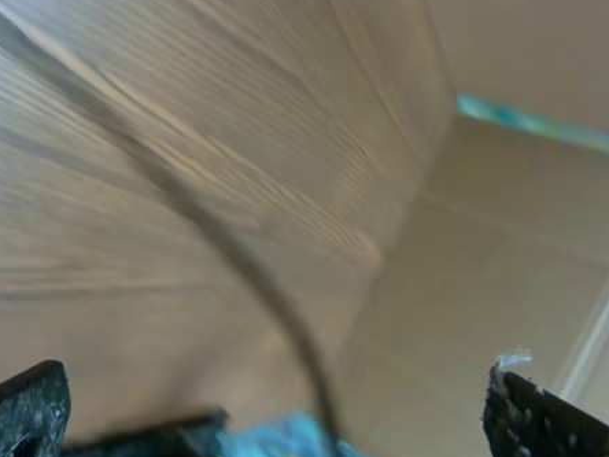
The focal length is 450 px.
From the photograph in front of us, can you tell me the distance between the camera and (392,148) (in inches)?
33.68

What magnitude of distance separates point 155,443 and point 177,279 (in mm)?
219

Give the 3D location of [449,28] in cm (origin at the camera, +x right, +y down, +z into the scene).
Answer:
(24.9, -34.6, 78.0)

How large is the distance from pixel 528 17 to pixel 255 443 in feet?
3.434

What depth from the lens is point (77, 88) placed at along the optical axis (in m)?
0.332

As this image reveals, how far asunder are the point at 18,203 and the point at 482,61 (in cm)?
79.9

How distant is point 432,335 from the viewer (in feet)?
3.277

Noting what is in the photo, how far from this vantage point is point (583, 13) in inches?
24.17

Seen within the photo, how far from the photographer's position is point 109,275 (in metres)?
0.425

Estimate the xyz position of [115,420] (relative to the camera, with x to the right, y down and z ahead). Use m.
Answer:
(-0.224, 0.228, 0.514)

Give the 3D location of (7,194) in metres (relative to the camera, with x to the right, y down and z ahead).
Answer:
(-0.221, -0.025, 0.318)

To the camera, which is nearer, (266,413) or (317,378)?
(266,413)

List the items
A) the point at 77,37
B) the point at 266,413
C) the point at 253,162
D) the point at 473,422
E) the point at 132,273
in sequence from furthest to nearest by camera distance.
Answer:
the point at 473,422
the point at 266,413
the point at 253,162
the point at 132,273
the point at 77,37

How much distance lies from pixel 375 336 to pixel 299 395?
221 mm

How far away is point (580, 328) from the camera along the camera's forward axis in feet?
2.941

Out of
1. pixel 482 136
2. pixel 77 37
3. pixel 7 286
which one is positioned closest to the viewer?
pixel 77 37

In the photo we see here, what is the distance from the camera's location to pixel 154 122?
40.1cm

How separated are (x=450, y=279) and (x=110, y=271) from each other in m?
0.779

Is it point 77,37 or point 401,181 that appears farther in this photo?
point 401,181

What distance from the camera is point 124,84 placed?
361 mm

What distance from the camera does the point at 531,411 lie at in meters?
0.081

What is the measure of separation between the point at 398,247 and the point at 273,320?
1.433ft

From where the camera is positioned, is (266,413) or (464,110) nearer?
(266,413)
